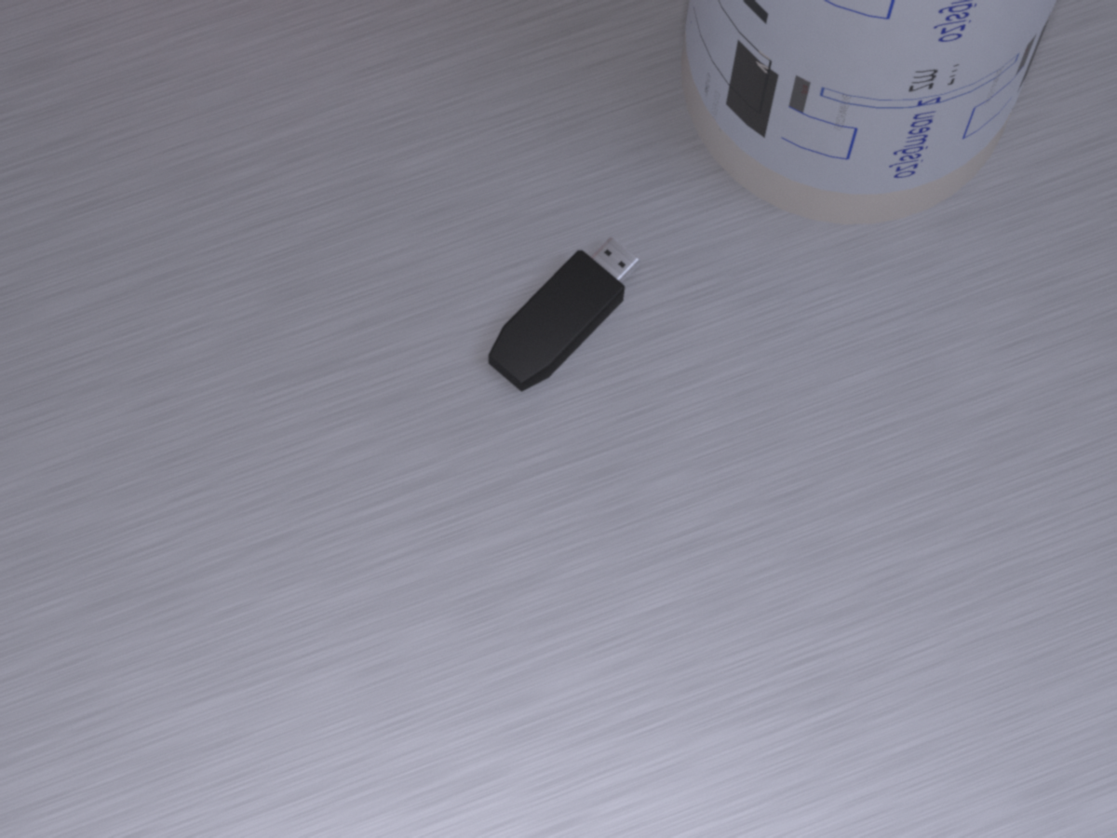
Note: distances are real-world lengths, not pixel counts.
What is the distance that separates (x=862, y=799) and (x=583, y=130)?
0.15m

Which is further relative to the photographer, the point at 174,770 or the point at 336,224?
the point at 336,224

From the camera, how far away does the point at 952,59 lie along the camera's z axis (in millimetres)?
531

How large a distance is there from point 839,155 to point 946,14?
6.0cm

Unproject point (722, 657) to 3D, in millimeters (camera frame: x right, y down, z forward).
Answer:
(31, 46, 567)

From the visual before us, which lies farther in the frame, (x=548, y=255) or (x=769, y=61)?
(x=548, y=255)

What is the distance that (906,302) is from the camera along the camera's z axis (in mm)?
593

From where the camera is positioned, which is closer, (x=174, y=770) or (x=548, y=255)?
(x=174, y=770)

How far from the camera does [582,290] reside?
22.98 inches

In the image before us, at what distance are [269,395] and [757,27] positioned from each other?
0.12 meters

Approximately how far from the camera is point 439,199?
59.7 cm

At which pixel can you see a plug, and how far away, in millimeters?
[562,315], 582 millimeters

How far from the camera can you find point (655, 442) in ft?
1.91

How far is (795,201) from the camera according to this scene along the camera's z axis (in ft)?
1.95

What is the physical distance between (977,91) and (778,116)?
0.04 meters

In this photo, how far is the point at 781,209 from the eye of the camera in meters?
0.60

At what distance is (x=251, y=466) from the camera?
1.893 feet

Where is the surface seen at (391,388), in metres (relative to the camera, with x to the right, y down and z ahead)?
(-0.033, -0.006, 0.583)
